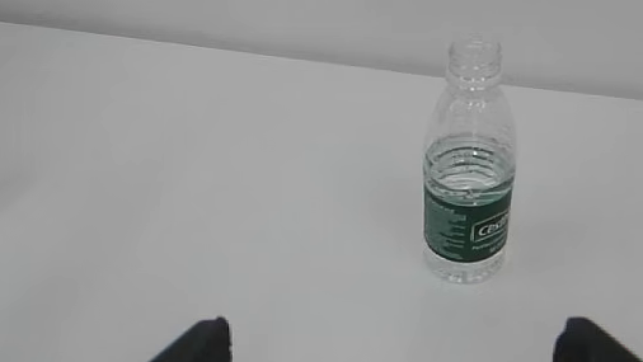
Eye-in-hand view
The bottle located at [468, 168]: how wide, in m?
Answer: approximately 0.057 metres
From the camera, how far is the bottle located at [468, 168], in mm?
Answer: approximately 376 millimetres
